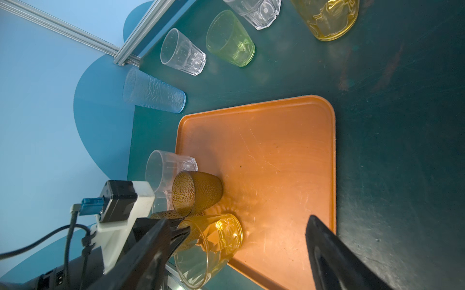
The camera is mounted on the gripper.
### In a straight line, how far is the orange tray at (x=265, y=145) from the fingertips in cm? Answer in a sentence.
The gap from the gripper tips to the orange tray at (x=265, y=145) is around 20.1 cm.

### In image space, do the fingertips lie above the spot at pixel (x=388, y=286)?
Yep.

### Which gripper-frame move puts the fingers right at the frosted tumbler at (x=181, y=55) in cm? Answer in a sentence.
Seen from the gripper's frame, the fingertips reach the frosted tumbler at (x=181, y=55) by moving 11.9 cm left, 6.5 cm up and 36.6 cm forward.

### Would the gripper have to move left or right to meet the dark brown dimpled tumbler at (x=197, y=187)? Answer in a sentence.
Relative to the gripper, the dark brown dimpled tumbler at (x=197, y=187) is on the left.

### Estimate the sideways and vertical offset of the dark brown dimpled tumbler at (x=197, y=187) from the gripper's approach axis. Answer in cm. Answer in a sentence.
Aligning the claw with the dark brown dimpled tumbler at (x=197, y=187) in the gripper's frame takes 5.7 cm left and 11.1 cm down.

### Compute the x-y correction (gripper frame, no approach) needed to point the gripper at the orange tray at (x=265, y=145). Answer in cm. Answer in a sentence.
The alignment correction needed for the orange tray at (x=265, y=145) in the end effector's frame is 5.8 cm right and 5.9 cm down.

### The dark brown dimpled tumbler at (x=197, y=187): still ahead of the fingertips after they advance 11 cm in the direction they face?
Yep.

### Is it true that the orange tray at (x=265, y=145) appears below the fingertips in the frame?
Nope.

